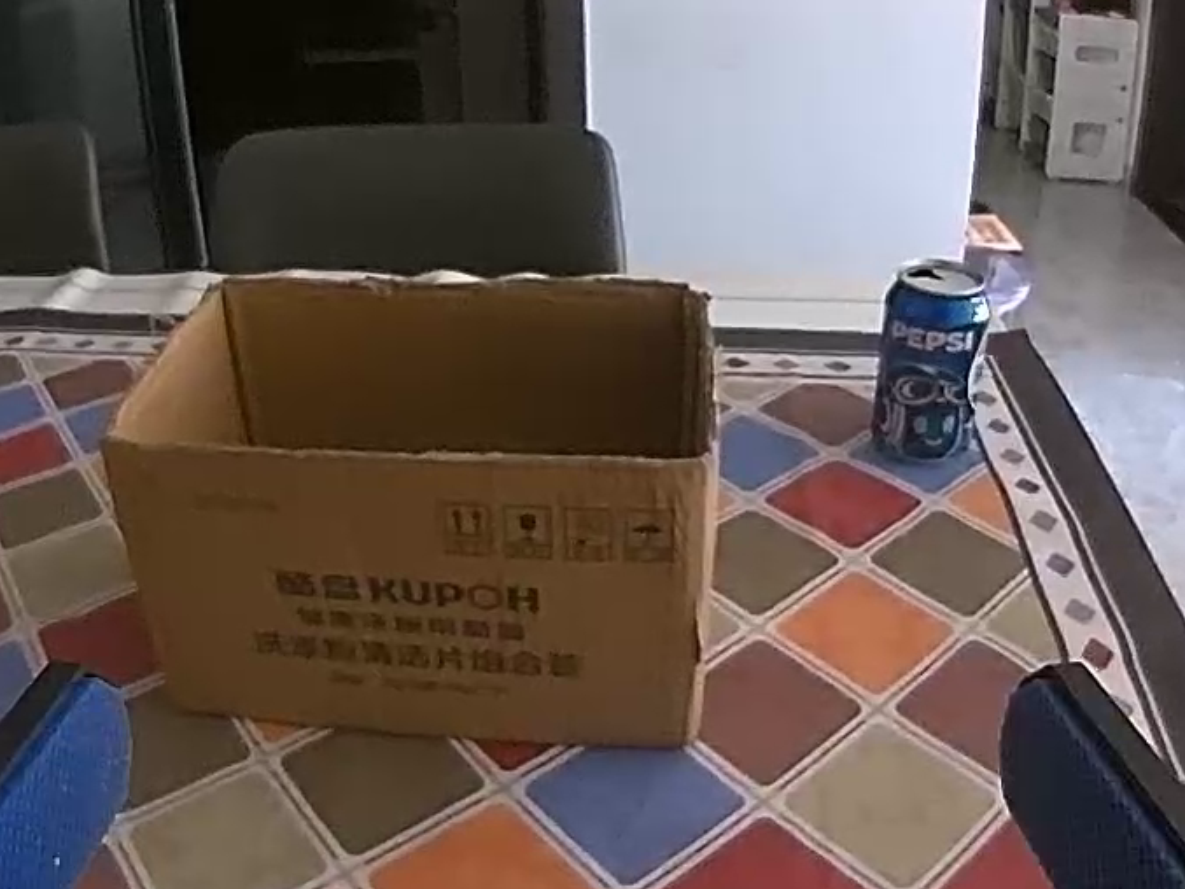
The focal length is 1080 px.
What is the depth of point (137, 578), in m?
0.412
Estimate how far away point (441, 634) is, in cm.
40.8
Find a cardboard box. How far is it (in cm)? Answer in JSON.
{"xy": [398, 506], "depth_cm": 37.9}
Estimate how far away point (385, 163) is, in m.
0.938
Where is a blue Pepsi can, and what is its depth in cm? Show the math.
Pixel: (933, 317)
Edges: (920, 460), (941, 262)
Apparent size = sqrt((941 - 920)**2 + (460 - 262)**2) = 199 px
True size ~ 11.7 cm
Distance from the camera = focal length * true size / apparent size = 1080 * 11.7 / 199 = 63.5 cm
